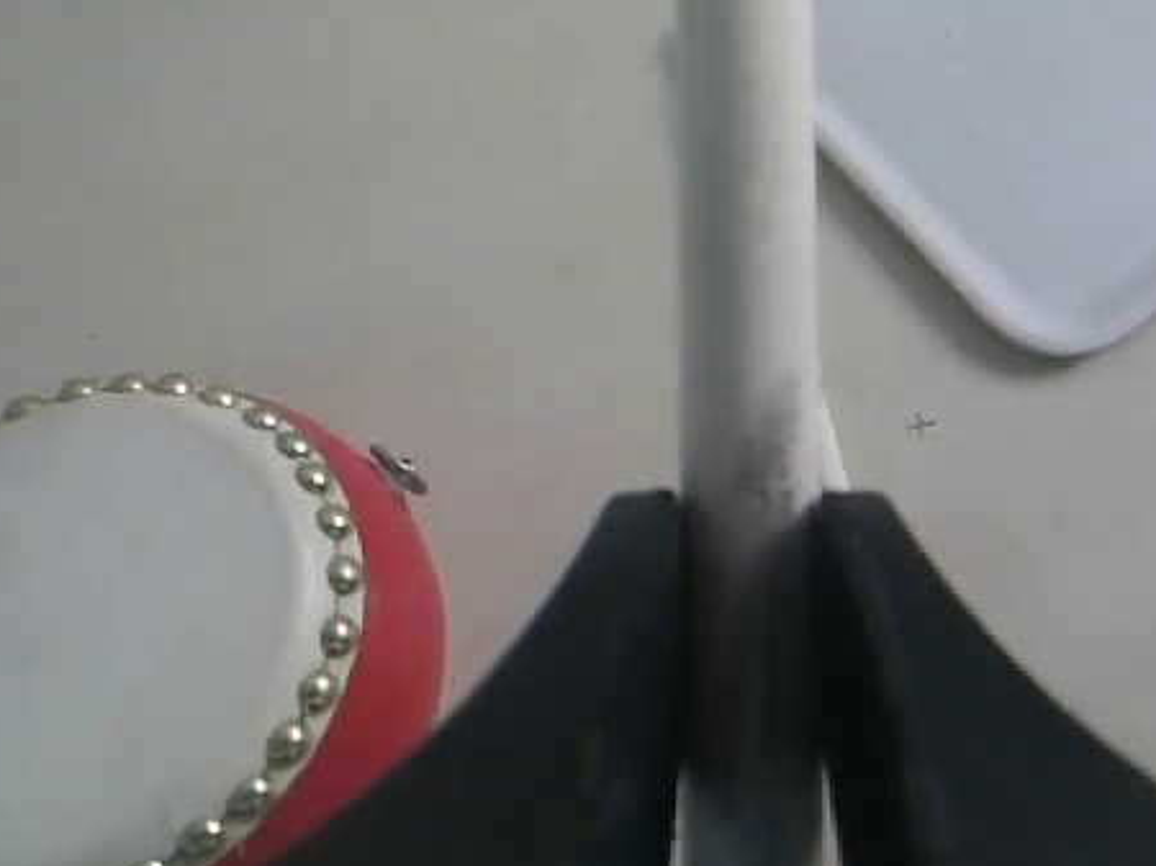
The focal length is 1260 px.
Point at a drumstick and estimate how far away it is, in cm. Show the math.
Position in the image: (753, 458)
Opposite edges: (683, 306), (814, 305)
Span in the image = √((814 − 683)² + (306 − 305)²) = 131 px
Physical span ≈ 1.2 cm
Distance = focal length × physical span / span in the image = 1260 × 1.2 / 131 = 11.5 cm
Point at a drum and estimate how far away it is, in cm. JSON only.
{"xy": [183, 602], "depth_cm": 27.9}
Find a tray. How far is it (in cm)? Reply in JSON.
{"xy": [1126, 34], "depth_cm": 49.2}
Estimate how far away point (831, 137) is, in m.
0.47
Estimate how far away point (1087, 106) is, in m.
0.47
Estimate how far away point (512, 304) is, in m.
0.43
